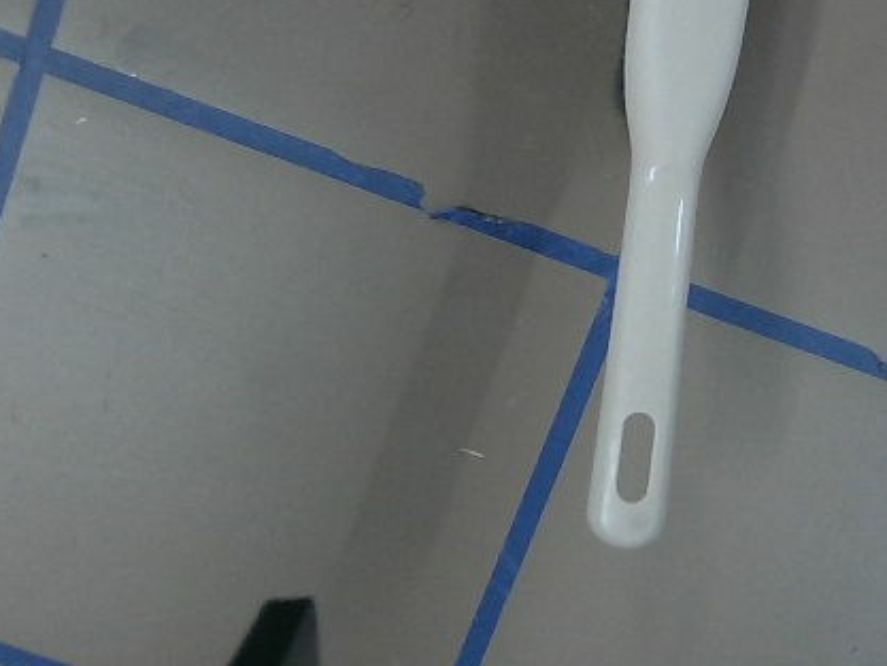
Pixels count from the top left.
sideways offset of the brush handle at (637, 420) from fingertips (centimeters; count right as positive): +2
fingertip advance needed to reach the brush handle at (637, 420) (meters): 0.15
